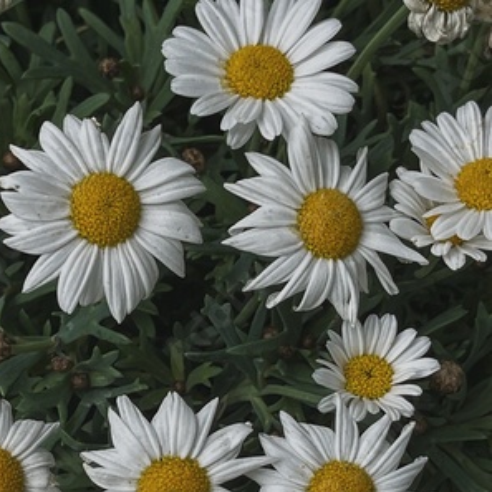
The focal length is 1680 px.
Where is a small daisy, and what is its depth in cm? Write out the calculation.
Position in the image: (100, 212)
Endpoints: (14, 146), (178, 275)
Size in the image = √((178 − 14)² + (275 − 146)²) = 209 px
True size ≈ 4.1 cm
Distance = focal length × true size ÷ size in the image = 1680 × 4.1 ÷ 209 = 33.0 cm
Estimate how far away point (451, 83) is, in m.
0.39
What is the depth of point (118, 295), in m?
0.33
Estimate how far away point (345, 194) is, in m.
0.34
